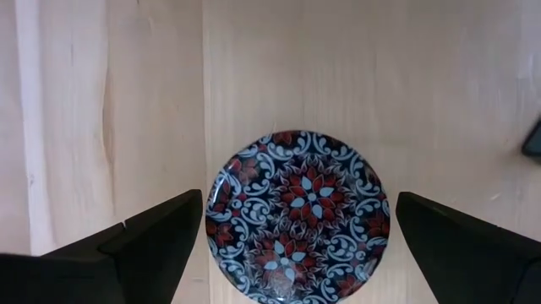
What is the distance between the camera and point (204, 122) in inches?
5.15

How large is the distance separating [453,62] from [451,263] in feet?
0.295

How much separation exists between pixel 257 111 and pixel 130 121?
2.47 inches

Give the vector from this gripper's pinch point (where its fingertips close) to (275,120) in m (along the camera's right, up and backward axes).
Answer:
(-0.009, 0.035, -0.019)

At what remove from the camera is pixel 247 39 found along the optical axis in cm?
12.8

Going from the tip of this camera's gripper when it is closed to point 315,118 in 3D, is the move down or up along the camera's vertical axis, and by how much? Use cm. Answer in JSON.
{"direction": "up", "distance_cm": 3.6}

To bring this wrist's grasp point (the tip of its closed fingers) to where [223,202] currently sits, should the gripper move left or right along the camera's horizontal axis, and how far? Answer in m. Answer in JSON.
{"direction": "left", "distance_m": 0.026}

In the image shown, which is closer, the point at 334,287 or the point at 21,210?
the point at 334,287

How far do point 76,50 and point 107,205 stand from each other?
79 millimetres

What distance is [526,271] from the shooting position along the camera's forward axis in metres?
0.057

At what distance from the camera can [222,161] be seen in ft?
0.430

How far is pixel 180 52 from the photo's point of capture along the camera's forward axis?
13.0cm

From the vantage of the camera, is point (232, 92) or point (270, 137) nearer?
point (270, 137)

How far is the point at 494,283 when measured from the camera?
0.065 metres

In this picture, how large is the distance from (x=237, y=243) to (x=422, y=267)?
0.063m

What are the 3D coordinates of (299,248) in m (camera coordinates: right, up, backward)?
(0.009, -0.030, -0.088)

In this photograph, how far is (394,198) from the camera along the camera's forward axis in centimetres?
12.6

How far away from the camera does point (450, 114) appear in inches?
4.82

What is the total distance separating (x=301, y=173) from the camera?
87mm

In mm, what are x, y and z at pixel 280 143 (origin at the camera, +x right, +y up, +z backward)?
(2, 4, -88)

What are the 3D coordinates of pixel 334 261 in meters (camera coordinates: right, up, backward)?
(0.020, -0.034, -0.088)

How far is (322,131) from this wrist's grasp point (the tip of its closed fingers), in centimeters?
3.7

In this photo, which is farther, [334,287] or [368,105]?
[368,105]
